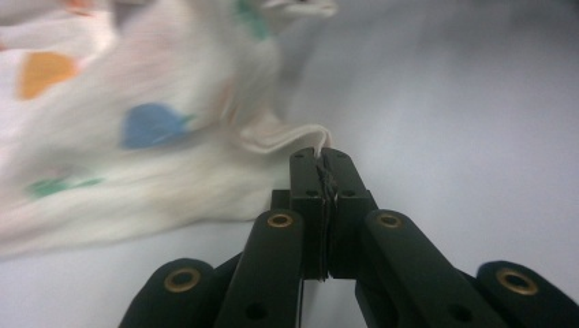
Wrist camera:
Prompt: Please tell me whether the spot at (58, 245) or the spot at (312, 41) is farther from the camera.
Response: The spot at (312, 41).

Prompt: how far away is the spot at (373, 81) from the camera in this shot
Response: 14.7 cm.

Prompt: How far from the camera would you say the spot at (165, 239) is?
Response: 10.0 cm.

